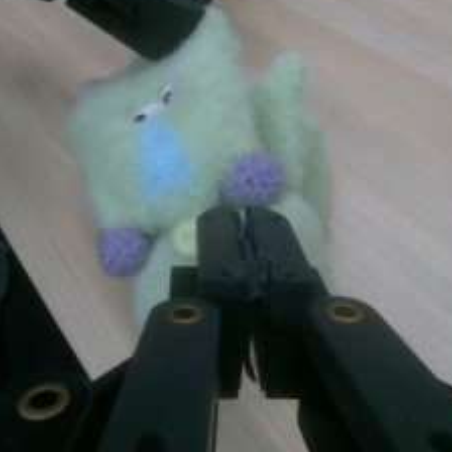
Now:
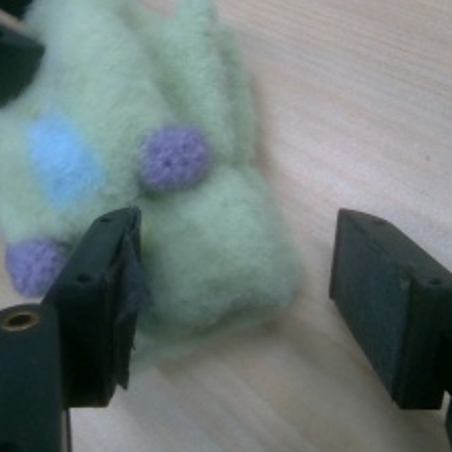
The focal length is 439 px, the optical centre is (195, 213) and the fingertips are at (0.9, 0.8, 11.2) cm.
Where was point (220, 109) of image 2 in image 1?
[295, 151]
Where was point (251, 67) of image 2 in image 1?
[319, 127]
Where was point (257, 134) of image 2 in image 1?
[321, 176]
